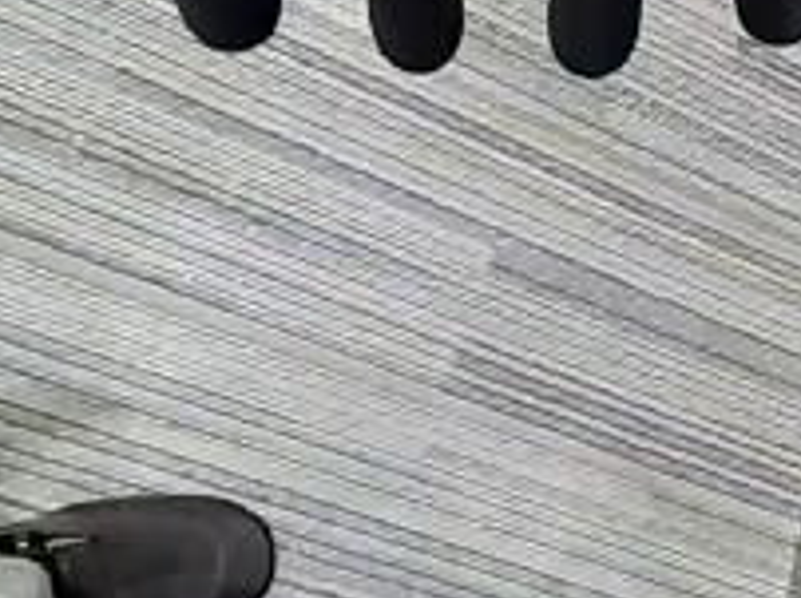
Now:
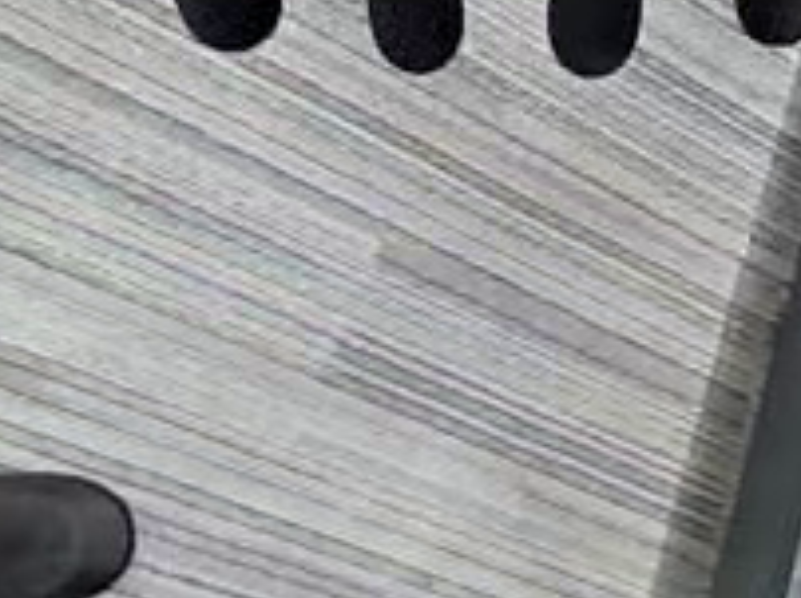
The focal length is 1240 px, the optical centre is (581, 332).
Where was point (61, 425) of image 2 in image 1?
[199, 447]
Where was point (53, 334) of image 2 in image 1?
[187, 358]
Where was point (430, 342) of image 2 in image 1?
[551, 347]
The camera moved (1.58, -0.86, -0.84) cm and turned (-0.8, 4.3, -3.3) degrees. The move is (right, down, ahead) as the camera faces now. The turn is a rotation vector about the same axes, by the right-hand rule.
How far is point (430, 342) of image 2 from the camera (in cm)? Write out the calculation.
In image 1: (551, 347)
Lens distortion: small
Corrected for the turn = (551, 347) rotated by (0.8, -4.3, 3.3) degrees = (457, 325)
Disparity in x = 457 − 430 = 27 px
Pixels from centre = 457 − 581 = -124 px
Depth = (focal length × move right − pixels from centre × move ahead) / disparity = (1240 × 1.58 − (-124) × (-0.84)) / 27 = (1959.2 − 104.16) / 27 = 1855.04 / 27 = 68.7 cm
